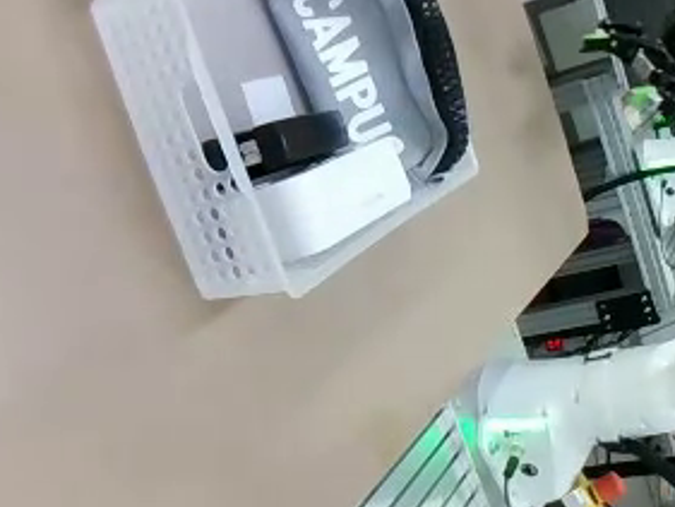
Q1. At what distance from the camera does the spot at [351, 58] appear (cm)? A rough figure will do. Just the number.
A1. 65

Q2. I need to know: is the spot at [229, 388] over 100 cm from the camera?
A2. Nope

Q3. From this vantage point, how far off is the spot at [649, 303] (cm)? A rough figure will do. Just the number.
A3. 204

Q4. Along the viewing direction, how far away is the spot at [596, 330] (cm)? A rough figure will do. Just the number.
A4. 212

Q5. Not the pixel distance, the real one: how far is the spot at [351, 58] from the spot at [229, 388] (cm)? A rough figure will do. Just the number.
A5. 27

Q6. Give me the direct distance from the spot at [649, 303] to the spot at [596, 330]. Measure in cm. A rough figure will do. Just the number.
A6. 15

